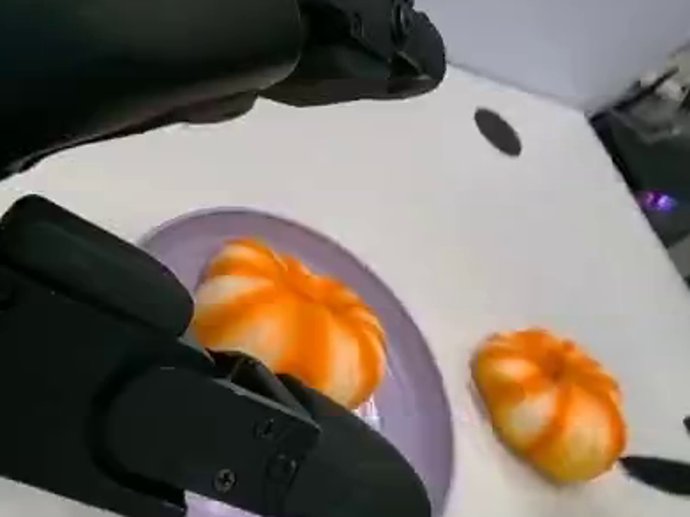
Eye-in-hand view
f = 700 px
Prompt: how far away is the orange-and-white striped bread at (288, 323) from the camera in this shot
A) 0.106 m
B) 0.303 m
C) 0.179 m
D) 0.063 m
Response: B

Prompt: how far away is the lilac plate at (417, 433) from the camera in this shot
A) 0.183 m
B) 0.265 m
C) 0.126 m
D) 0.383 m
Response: D

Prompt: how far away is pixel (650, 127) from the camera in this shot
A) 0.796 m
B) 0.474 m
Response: A

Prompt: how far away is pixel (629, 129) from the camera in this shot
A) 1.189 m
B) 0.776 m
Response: B

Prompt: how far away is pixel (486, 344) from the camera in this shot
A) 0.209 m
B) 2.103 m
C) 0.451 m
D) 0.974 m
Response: C

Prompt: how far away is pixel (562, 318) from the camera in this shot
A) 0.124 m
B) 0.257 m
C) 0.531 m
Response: C

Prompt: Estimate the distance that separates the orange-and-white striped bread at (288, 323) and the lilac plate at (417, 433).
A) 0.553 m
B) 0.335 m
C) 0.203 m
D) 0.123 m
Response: D

